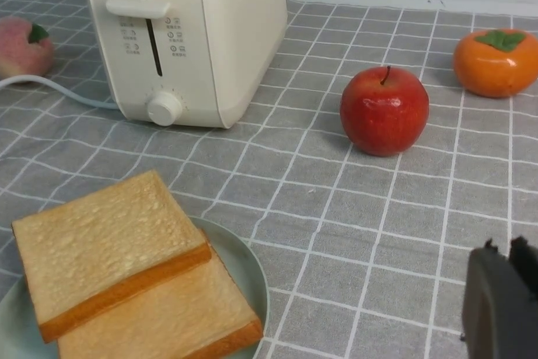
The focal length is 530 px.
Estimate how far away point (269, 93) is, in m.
0.600
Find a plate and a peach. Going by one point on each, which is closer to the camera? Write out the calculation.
Plate: pixel (13, 340), depth ~ 35.7 cm
Peach: pixel (16, 41), depth ~ 60.6 cm
Compare the depths: 35.7 < 60.6
Closer: plate
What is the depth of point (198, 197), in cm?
47.0
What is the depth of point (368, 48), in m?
0.671
